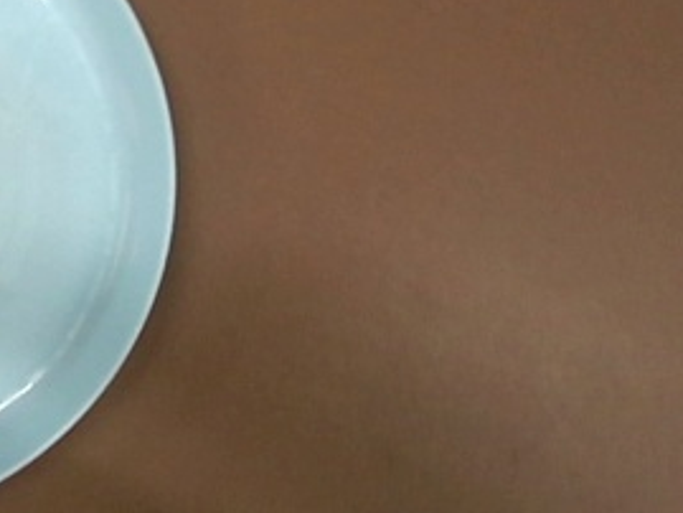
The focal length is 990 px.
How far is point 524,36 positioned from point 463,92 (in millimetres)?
26

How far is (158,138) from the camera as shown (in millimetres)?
265

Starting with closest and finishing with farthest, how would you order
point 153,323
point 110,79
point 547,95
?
point 110,79 → point 153,323 → point 547,95

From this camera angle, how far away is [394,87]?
300 mm

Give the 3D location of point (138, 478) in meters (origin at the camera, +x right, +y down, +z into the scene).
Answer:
(-0.060, 0.065, 0.288)

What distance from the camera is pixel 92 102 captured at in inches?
10.51

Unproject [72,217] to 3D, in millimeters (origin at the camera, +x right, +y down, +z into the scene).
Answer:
(-76, -11, 270)

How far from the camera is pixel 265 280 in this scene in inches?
11.56

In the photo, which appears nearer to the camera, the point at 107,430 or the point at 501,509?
the point at 107,430

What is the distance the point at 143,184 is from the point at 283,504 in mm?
106

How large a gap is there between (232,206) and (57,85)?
6.2 cm

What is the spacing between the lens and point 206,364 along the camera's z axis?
291mm

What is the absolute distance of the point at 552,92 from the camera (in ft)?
1.034

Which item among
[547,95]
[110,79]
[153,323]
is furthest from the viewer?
[547,95]

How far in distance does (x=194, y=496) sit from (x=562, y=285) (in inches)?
5.13

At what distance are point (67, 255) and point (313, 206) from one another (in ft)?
0.244

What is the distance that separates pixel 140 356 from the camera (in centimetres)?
28.5

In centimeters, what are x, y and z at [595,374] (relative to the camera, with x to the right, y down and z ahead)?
(7.7, 3.6, 32.8)

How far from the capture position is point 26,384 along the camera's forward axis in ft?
0.881

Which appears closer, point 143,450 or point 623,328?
point 143,450

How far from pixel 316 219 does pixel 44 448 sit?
103 mm

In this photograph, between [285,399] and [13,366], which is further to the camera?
[285,399]

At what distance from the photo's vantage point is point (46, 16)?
26.1 centimetres
